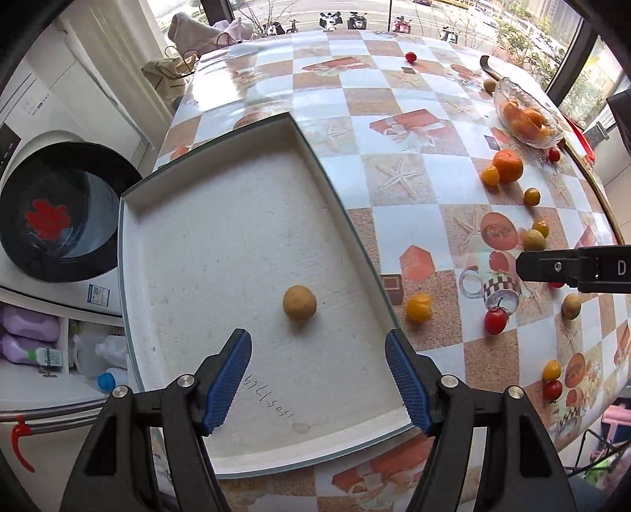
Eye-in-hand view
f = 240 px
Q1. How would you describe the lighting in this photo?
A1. Bright daylight from the windows

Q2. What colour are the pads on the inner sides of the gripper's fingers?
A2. Blue

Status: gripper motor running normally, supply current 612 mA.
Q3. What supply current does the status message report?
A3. The reported supply current is 612 mA.

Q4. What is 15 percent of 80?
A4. 15 percent of 80 is 12.

Q5. between the white tray at (221, 220) and the tan round fruit at (299, 302) which is further from camera
A5. The white tray, I'd say.

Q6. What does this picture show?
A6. A robot-style gripper hovers over a large pale tray holding one round tan item, beside a patterned tablecloth scattered with small fruits and tomatoes.

